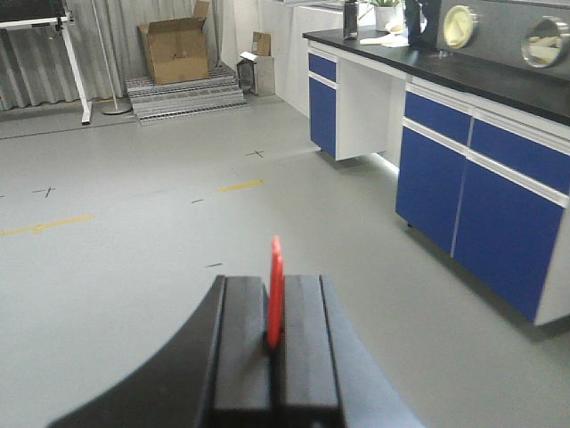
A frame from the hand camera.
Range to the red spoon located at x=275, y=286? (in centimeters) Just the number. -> 10
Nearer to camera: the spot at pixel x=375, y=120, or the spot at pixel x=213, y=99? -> spot at pixel x=375, y=120
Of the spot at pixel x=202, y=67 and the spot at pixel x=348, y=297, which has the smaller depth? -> spot at pixel x=348, y=297
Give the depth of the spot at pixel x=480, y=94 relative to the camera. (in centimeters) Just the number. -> 136
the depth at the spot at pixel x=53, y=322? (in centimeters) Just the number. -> 157
